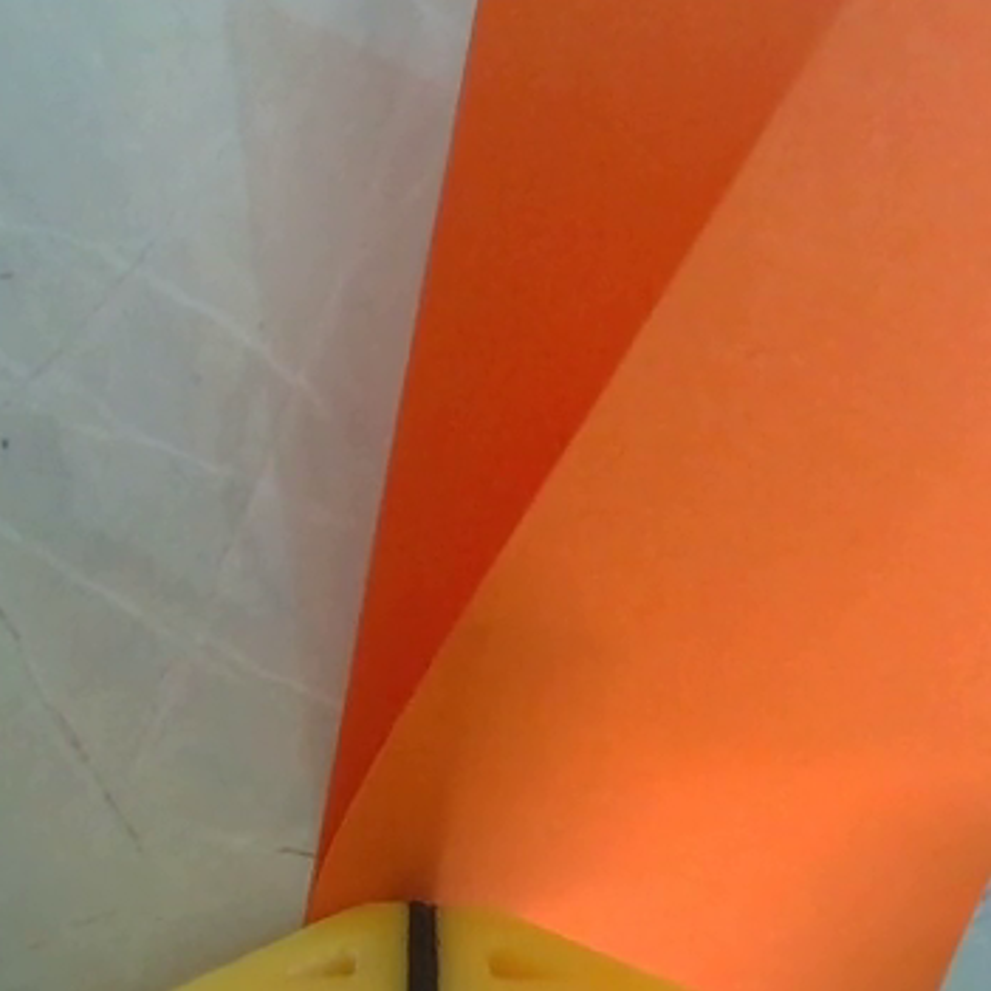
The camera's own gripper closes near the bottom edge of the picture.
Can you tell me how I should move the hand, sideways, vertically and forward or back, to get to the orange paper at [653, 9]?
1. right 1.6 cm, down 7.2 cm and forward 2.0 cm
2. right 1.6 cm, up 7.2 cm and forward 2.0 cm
2
